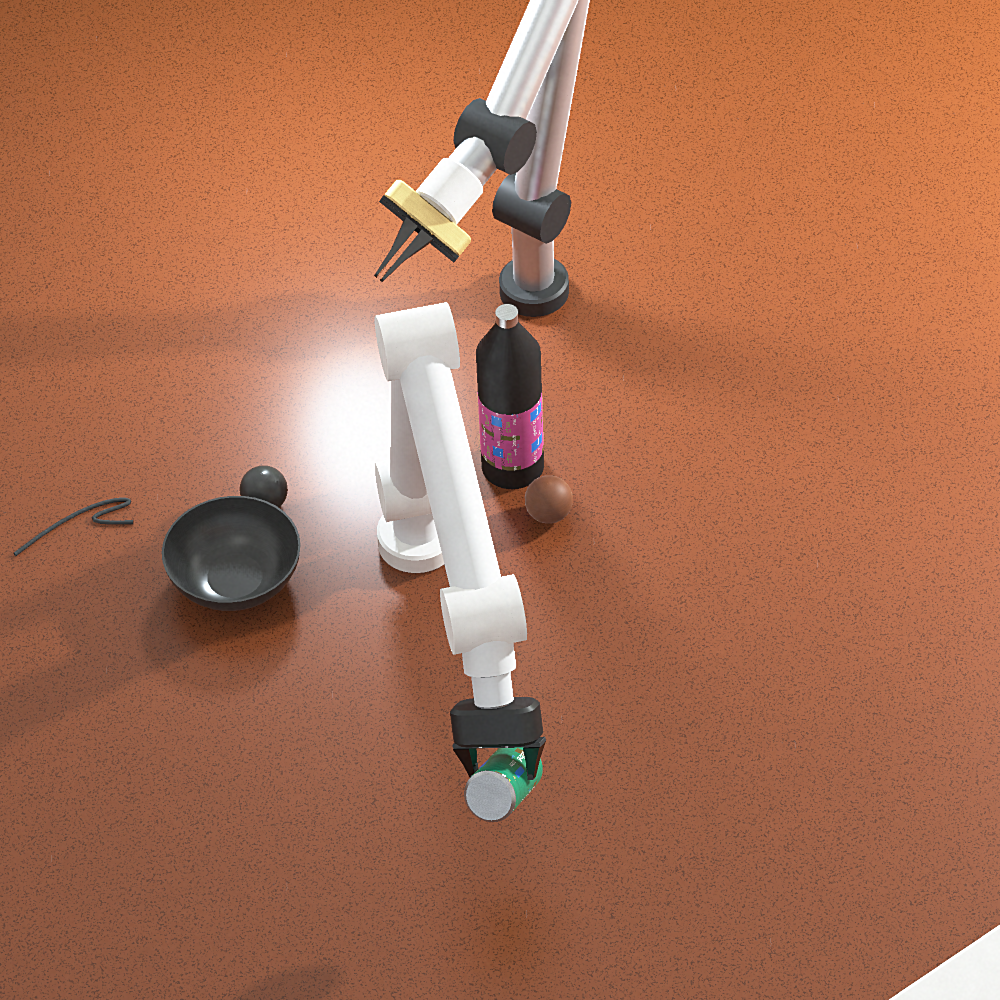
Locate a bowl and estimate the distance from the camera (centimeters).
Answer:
[231,552], 462.7 centimeters

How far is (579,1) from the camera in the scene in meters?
4.586

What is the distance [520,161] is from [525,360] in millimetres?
277

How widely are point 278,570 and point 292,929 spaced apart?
1.890 feet

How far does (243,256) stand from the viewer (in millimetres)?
5006

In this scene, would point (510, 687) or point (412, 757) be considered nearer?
point (510, 687)

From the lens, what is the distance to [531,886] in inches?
167.74

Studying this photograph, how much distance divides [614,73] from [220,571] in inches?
44.92

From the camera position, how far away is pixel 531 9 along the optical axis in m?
4.550

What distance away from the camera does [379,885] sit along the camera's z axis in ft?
14.004

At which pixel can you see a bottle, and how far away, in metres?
(510, 402), 4.557 metres

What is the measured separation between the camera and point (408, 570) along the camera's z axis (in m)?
4.593

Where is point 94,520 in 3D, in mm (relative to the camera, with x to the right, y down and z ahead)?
(-563, 28, 4672)

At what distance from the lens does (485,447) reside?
4.655 m

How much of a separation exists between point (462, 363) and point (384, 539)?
14.71 inches

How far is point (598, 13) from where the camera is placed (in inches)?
210.07

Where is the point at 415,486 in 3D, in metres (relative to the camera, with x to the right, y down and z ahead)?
(-0.112, -0.018, 4.468)

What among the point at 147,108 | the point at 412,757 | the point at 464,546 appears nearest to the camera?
the point at 464,546

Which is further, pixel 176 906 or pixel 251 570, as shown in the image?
pixel 251 570
